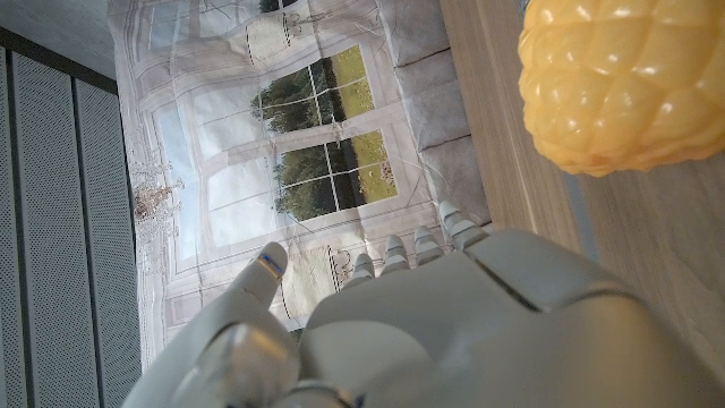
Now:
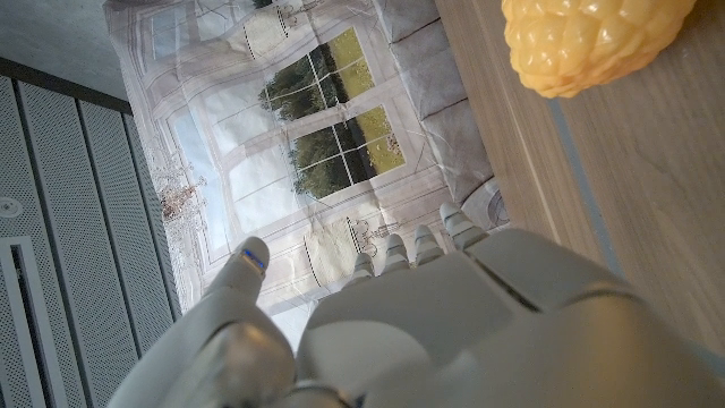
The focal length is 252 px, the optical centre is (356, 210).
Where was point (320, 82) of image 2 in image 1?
[317, 96]
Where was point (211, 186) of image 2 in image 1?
[188, 190]
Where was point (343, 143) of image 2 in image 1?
[334, 164]
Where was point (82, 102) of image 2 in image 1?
[78, 82]
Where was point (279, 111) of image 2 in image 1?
[270, 121]
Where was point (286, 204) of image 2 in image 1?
[263, 222]
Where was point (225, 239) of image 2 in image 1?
[195, 250]
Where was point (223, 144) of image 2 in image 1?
[206, 148]
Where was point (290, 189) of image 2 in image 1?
[270, 207]
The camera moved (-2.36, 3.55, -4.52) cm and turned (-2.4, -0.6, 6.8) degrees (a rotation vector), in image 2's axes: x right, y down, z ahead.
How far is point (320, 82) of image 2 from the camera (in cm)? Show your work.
Match in image 1: (317, 96)
Lens distortion: small, but non-square pixels can throw off triangulation
Estimated depth ≈ 61.4 cm
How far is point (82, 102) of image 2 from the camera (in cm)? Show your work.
Match in image 1: (78, 82)
Lens distortion: small, but non-square pixels can throw off triangulation
Estimated depth ≈ 125.2 cm
